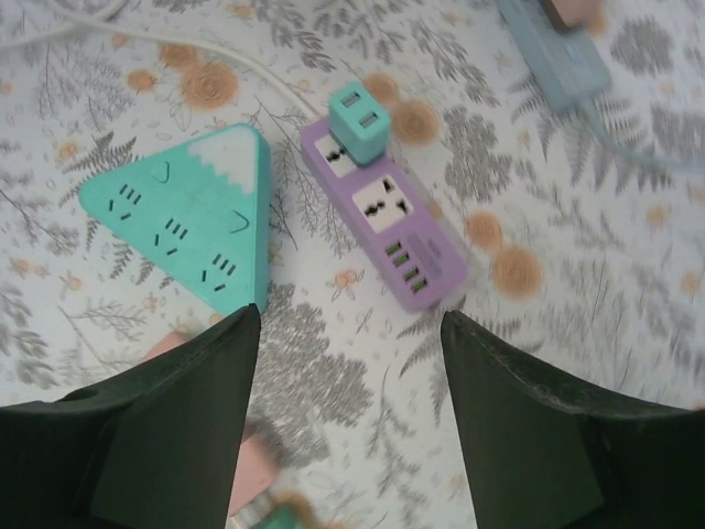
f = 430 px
Q: Is the teal USB plug at (358,121) small enough across to fit a 1.1in opening? Reply YES or NO.
A: NO
Q: How far does the teal USB plug at (358,121) lie from the point of view of this shot? Give it in inches.
A: 10.8in
